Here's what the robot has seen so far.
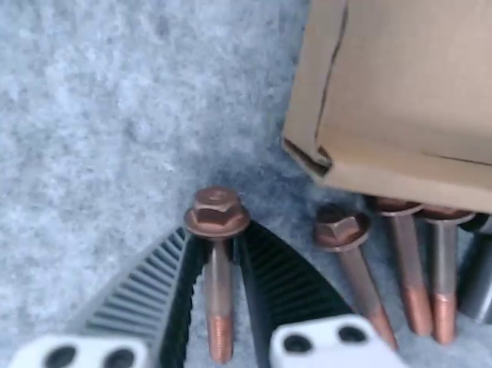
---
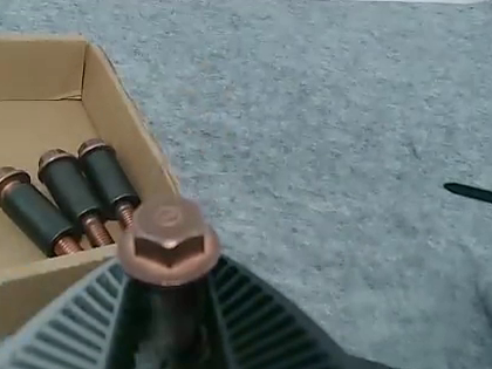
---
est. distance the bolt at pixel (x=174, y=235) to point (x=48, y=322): 28 mm
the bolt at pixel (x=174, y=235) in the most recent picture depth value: 106 mm
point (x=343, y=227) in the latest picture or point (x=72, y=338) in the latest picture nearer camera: point (x=72, y=338) in the latest picture
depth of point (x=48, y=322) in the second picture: 94 mm
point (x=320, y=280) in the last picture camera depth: 267 mm
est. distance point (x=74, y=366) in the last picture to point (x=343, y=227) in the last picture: 230 mm
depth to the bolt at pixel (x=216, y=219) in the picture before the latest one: 103 mm
